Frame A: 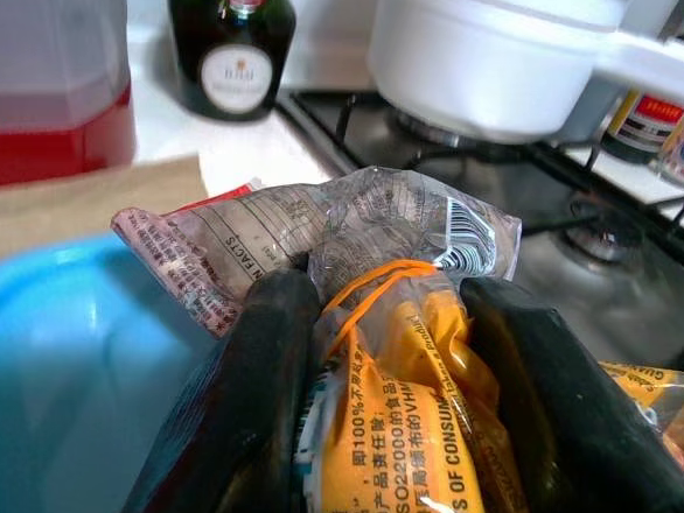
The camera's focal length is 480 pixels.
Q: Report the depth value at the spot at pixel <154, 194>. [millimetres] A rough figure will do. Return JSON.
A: {"result_mm": 285}
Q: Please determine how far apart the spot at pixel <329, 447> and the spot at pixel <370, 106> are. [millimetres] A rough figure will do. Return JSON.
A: {"result_mm": 429}
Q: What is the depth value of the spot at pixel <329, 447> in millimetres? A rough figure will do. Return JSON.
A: {"result_mm": 64}
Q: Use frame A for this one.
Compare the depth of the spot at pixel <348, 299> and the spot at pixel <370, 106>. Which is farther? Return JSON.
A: {"result": "spot at pixel <370, 106>"}
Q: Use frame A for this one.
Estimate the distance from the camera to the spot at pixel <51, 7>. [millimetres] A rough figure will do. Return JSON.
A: {"result_mm": 214}
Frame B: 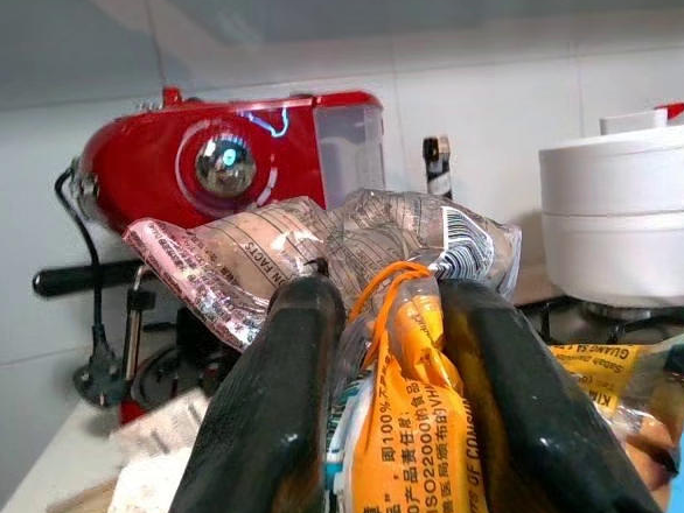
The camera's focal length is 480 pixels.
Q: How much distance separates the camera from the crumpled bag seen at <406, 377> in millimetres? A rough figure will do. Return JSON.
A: {"result_mm": 81}
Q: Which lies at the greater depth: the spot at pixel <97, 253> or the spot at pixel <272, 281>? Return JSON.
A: {"result": "spot at pixel <97, 253>"}
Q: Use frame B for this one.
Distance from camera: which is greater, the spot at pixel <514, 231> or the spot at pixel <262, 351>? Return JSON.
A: {"result": "spot at pixel <514, 231>"}
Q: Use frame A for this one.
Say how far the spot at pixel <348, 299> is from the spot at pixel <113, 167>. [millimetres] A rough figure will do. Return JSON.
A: {"result_mm": 251}
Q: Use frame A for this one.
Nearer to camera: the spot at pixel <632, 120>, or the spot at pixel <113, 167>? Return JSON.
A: {"result": "spot at pixel <113, 167>"}
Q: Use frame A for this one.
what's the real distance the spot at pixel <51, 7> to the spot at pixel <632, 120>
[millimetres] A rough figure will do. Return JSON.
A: {"result_mm": 575}
